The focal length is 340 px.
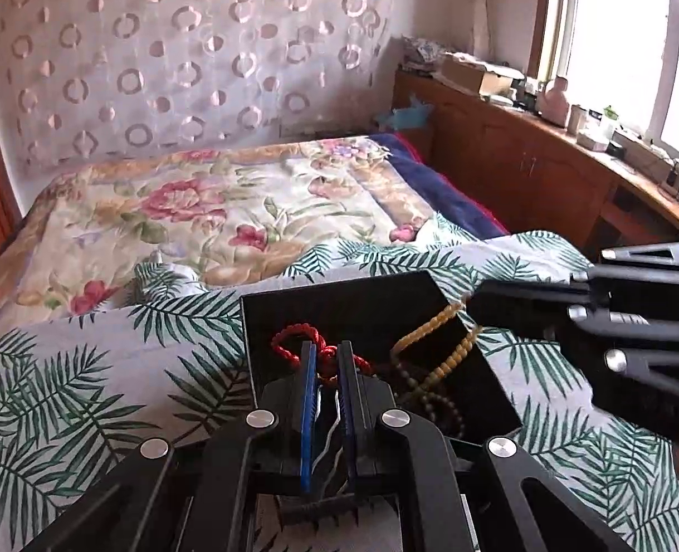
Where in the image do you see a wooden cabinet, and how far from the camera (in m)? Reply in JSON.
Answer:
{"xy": [523, 155], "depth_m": 1.275}

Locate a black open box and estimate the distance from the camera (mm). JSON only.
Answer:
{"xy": [328, 311], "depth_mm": 219}

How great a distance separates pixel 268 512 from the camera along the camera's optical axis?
154mm

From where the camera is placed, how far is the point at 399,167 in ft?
3.917

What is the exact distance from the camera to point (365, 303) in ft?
0.737

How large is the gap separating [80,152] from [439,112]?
6.683 ft

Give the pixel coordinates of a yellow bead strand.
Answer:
[439, 328]

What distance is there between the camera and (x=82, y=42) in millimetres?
1058

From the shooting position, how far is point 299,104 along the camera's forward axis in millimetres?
1826

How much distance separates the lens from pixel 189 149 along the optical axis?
5.688 ft

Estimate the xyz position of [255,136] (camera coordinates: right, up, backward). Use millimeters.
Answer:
(-491, 818, -1857)

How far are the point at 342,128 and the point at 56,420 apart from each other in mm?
2113

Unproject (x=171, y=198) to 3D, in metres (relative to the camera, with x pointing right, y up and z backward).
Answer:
(-0.506, 0.232, -0.926)

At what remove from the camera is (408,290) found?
0.229 meters

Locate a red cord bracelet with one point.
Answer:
(292, 336)

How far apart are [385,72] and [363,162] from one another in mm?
1114

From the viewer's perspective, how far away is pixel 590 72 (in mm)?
1226

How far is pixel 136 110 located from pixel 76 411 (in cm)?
185.0

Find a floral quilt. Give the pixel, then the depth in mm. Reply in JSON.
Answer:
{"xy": [216, 211], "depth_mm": 880}

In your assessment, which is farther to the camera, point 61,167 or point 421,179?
point 61,167

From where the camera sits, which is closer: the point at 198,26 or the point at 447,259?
the point at 447,259

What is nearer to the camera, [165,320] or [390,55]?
[165,320]
